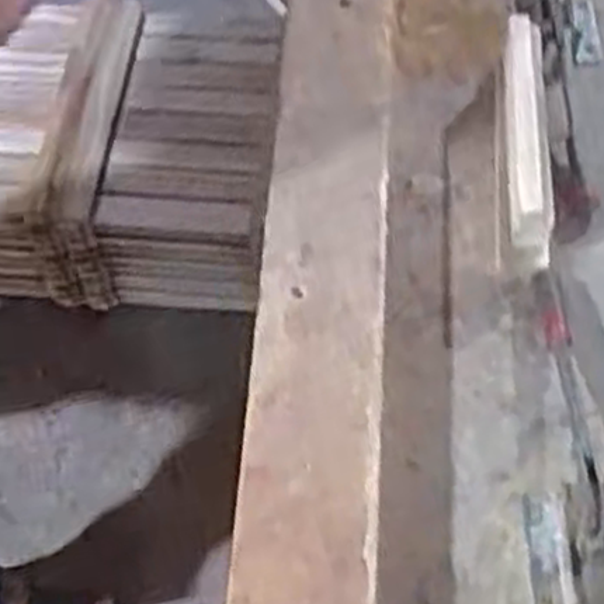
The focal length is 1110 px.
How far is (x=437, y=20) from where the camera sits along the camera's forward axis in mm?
1077

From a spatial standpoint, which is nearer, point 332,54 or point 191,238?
point 332,54

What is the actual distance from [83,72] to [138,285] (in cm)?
33.9

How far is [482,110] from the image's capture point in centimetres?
102.6

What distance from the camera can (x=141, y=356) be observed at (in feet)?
5.756

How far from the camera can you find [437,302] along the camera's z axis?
890mm

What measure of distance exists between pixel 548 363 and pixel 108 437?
97.6 centimetres

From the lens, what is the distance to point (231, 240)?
1.562 meters

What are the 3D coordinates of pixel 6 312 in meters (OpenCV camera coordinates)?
(-0.470, 0.017, 1.763)

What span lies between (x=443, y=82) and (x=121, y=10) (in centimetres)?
84.0

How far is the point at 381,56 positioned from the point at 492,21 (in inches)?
7.00

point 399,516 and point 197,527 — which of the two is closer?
point 399,516

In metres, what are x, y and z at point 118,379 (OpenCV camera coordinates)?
(-0.297, 0.126, 1.791)

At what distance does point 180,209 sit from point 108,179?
0.123 metres

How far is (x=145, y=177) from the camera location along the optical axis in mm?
1583

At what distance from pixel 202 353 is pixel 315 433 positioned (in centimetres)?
100.1

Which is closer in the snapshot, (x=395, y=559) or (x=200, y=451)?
(x=395, y=559)

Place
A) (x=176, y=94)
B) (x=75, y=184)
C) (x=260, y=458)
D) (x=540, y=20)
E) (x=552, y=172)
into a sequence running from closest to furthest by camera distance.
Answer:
(x=260, y=458) → (x=552, y=172) → (x=540, y=20) → (x=75, y=184) → (x=176, y=94)

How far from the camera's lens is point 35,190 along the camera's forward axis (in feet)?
4.963

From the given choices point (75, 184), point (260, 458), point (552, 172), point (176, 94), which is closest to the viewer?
point (260, 458)

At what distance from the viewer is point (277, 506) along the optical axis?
732 millimetres

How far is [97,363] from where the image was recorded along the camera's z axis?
1779mm

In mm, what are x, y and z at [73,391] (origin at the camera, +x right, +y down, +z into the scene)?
(-373, 146, 1809)
